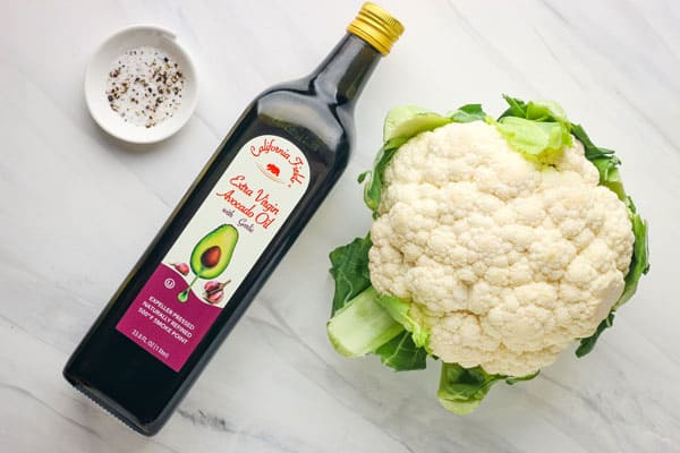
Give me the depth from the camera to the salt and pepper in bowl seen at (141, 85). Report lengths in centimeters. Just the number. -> 71.5
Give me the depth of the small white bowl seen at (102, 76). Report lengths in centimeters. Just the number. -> 71.3
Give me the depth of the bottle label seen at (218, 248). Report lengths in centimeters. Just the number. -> 67.9
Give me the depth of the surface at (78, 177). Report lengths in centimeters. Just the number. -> 72.9
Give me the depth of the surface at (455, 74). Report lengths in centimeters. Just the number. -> 72.9
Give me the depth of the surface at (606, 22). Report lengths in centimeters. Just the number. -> 73.2
